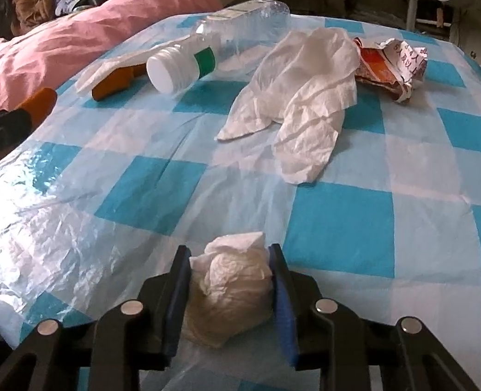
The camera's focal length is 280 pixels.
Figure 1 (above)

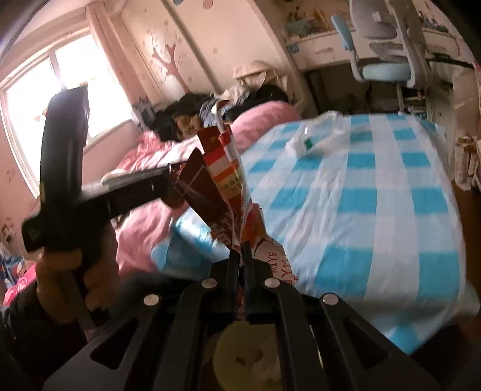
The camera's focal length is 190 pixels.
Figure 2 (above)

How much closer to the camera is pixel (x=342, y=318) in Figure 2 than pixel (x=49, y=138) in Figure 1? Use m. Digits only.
0.165
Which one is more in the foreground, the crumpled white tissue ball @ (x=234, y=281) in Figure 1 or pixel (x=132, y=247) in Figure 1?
crumpled white tissue ball @ (x=234, y=281) in Figure 1
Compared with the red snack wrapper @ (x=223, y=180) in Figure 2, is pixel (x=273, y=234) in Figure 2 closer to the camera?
no
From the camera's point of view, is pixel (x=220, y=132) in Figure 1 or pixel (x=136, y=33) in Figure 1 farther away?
pixel (x=136, y=33) in Figure 1
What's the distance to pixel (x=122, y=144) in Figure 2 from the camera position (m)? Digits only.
1.301
